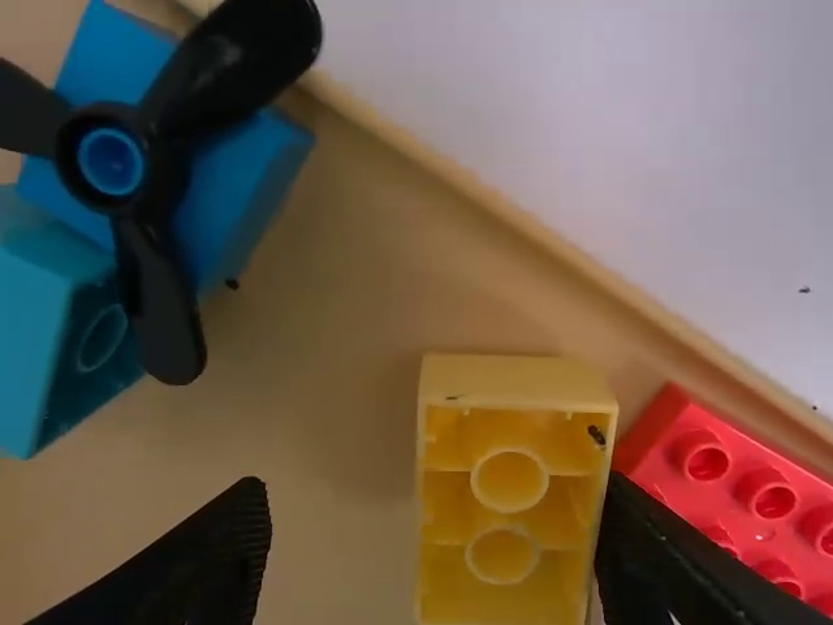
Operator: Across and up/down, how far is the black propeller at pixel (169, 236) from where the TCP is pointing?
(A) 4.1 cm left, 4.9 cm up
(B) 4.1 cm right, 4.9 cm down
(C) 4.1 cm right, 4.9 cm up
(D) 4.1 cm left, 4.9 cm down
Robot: (A)
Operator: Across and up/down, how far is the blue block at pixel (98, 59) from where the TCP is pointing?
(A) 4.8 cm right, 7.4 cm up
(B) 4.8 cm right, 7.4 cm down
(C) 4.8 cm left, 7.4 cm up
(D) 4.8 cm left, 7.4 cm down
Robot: (C)
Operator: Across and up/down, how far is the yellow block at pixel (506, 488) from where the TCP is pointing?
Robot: 1.3 cm right, 0.9 cm up.
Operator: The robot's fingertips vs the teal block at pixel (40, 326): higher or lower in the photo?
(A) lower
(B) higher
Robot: (A)
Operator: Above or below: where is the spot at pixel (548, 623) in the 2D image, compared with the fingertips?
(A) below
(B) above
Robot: (A)
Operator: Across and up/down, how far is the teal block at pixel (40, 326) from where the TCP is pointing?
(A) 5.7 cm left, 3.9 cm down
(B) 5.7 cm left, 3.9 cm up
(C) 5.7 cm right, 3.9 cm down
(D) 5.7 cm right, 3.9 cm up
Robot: (B)
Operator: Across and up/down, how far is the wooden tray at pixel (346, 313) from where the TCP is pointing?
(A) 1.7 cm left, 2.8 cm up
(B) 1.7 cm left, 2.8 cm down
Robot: (A)
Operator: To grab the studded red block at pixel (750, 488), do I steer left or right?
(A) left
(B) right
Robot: (B)
